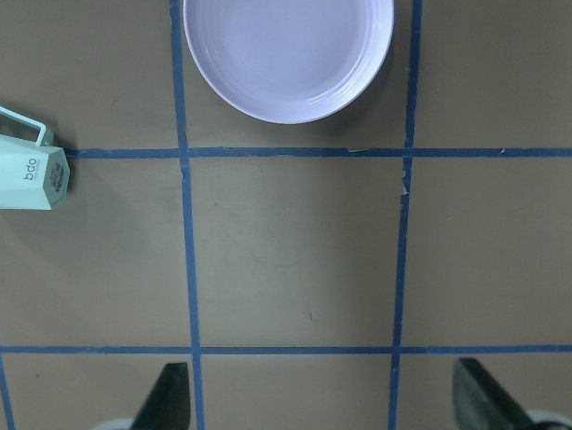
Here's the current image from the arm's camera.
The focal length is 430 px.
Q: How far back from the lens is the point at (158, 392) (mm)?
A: Roughly 125 mm from the viewpoint.
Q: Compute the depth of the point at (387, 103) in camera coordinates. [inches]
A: Its depth is about 18.0 in.
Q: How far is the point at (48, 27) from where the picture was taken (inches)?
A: Its depth is about 17.2 in.
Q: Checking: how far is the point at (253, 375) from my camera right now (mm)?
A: Depth: 534 mm.
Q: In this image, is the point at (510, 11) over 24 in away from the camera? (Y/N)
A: N
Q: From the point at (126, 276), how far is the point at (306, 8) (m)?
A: It comes to 0.352 m.
